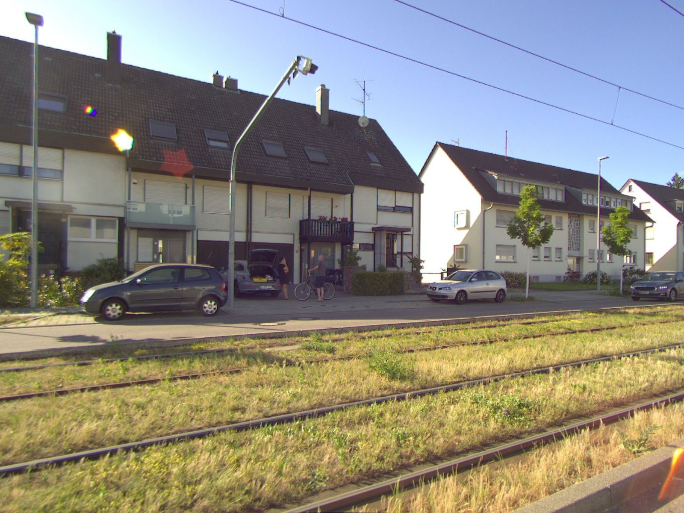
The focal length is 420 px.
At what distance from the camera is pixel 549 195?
121ft

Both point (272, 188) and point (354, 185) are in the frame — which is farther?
point (354, 185)

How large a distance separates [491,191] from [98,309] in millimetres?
28624

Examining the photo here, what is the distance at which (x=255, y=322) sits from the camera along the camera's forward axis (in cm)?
993

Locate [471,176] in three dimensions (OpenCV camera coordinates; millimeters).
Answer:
(10144, -6017, 33131)

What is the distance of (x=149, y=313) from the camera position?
11740 mm

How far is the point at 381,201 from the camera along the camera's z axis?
27.4 m

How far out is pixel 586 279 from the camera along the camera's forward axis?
32.9 m

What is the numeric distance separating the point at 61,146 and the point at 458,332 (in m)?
18.8

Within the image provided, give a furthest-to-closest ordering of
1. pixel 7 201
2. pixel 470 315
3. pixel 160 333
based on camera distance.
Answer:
pixel 7 201, pixel 470 315, pixel 160 333

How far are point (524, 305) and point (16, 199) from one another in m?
19.9

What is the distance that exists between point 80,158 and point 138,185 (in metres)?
2.54

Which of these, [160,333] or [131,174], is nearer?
[160,333]

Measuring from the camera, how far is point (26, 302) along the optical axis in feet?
43.3

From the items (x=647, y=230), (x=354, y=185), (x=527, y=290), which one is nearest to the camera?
(x=527, y=290)

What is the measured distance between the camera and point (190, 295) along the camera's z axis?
39.3ft

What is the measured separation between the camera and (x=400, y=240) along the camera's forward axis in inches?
1108

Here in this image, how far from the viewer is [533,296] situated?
20.2m

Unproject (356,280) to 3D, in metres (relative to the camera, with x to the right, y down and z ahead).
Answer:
(0.68, 1.05, 19.35)

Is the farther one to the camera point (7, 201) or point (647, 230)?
point (647, 230)

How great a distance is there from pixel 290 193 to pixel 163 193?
679 centimetres

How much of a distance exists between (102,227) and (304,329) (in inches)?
593

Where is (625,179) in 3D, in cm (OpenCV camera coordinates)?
(3431, -897, 5104)
